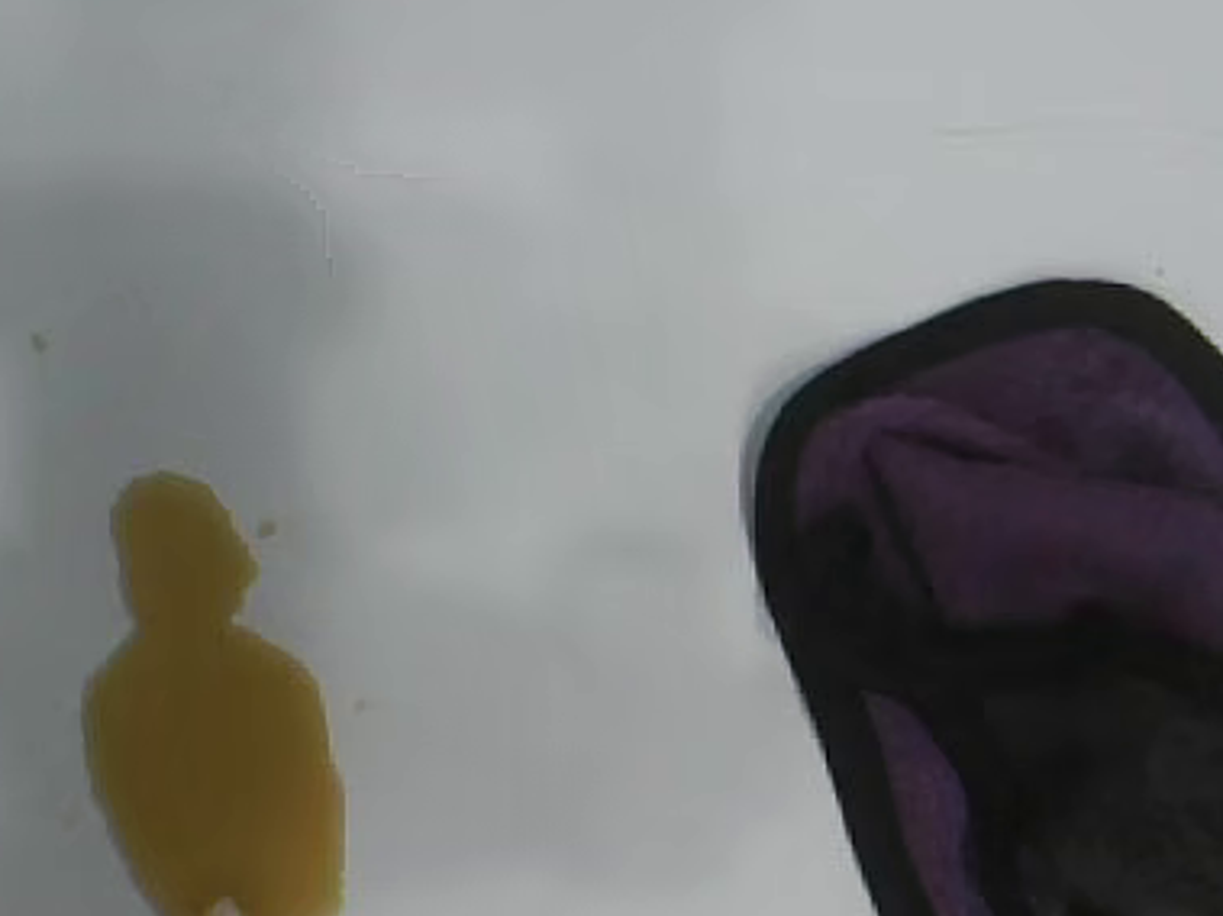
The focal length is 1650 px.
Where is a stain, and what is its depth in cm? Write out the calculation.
Pixel: (217, 791)
Endpoints: (85, 740), (318, 689)
Size in the image = √((318 - 85)² + (740 - 689)²) = 239 px
Real size ≈ 4.5 cm
Depth = focal length × real size / size in the image = 1650 × 4.5 / 239 = 31.1 cm
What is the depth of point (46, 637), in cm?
30.3
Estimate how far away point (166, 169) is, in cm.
30.8
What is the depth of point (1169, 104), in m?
0.262
